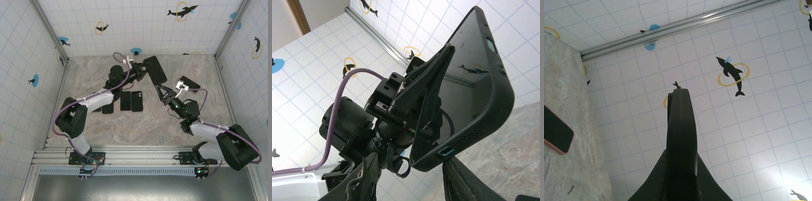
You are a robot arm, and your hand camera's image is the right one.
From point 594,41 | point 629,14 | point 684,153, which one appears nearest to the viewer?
point 684,153

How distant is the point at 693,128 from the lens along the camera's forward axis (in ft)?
0.226

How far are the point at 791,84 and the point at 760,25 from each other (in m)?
0.270

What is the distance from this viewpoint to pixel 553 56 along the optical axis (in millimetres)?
473

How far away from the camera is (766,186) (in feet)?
2.055

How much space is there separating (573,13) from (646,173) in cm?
59.5

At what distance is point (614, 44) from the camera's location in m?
0.666

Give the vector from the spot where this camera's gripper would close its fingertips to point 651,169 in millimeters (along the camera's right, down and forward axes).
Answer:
(-107, 236, 552)

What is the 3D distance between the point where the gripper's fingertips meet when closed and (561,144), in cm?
41.9

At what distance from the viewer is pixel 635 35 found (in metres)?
0.663

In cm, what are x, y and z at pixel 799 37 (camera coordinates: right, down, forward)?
(50.1, -26.3, 66.6)

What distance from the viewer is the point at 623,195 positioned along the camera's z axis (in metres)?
0.643

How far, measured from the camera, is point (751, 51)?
26.35 inches

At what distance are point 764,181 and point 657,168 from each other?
0.715 meters

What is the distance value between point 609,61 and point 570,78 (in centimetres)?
20.1

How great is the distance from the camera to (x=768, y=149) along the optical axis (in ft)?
2.089

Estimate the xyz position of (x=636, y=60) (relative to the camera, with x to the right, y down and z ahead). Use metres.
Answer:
(-0.173, -0.172, 0.686)

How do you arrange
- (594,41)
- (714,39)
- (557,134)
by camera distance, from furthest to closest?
1. (714,39)
2. (594,41)
3. (557,134)

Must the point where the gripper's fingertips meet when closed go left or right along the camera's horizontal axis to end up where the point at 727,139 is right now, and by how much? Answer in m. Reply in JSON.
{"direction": "right", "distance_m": 0.198}

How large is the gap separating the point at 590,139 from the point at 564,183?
165 millimetres

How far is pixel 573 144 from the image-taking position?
0.449 meters

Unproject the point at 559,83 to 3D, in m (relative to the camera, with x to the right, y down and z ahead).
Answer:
(-0.340, -0.051, 0.466)

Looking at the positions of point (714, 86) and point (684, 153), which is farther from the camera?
point (714, 86)

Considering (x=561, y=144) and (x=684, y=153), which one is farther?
(x=561, y=144)

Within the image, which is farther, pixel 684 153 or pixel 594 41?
pixel 594 41

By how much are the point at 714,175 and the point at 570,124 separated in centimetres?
52.9

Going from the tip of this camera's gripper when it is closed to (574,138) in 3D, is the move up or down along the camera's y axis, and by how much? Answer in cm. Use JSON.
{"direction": "down", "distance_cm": 7.4}
